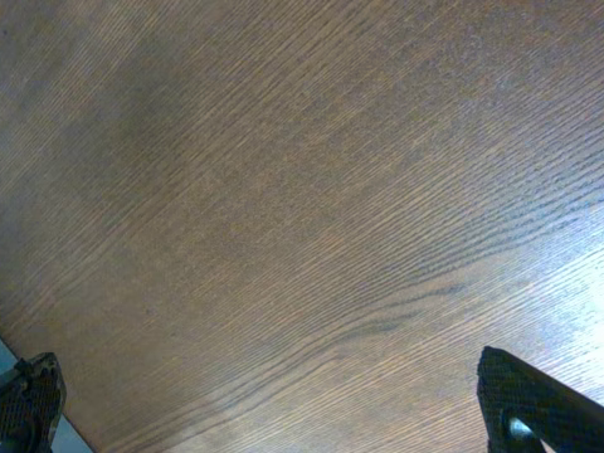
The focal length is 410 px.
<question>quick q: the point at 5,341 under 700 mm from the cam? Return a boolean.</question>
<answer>True</answer>
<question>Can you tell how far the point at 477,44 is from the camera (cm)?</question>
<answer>About 25.6 cm</answer>
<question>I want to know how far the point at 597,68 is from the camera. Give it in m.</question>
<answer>About 0.250 m</answer>
